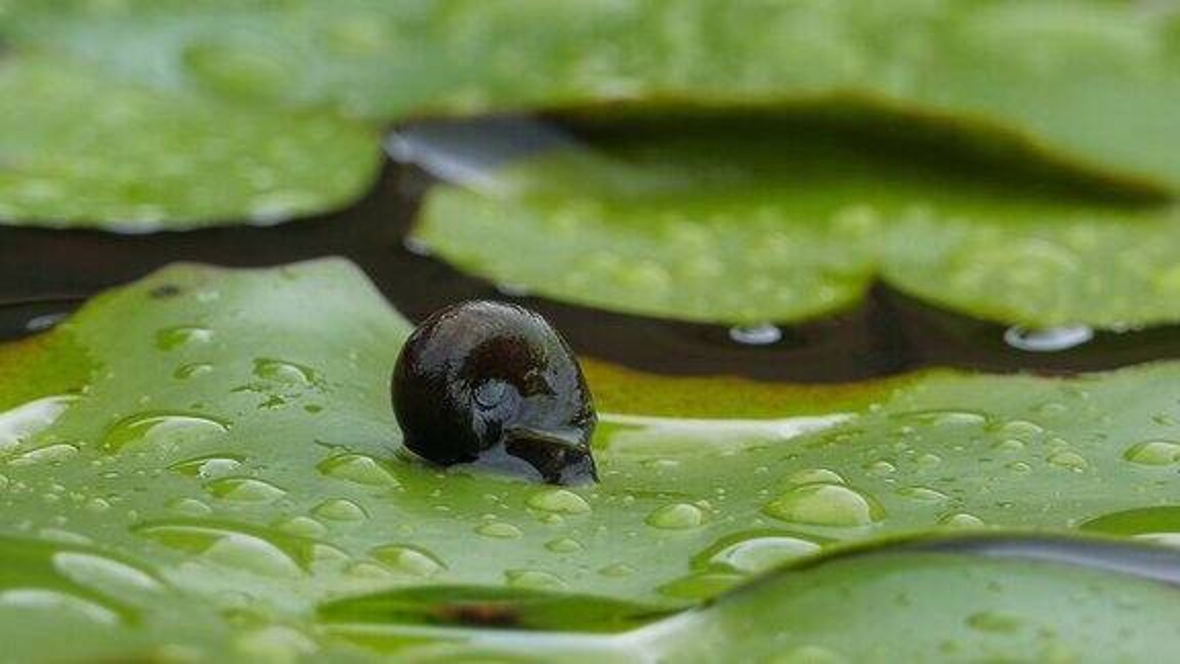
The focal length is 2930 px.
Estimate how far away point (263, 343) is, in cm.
22.9
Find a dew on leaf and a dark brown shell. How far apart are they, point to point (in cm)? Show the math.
Dew on leaf: at (162, 431), depth: about 21.1 cm
Dark brown shell: at (494, 394), depth: about 21.1 cm
Offset in the image plane: about 2.4 cm
Depth offset = 21.1 - 21.1 = 0.0 cm
Distance = sqrt(offset in the image plane^2 + depth offset^2) = sqrt(2.4^2 + 0.0^2) = 2.4 cm
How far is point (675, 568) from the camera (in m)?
0.194
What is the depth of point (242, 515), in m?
0.195
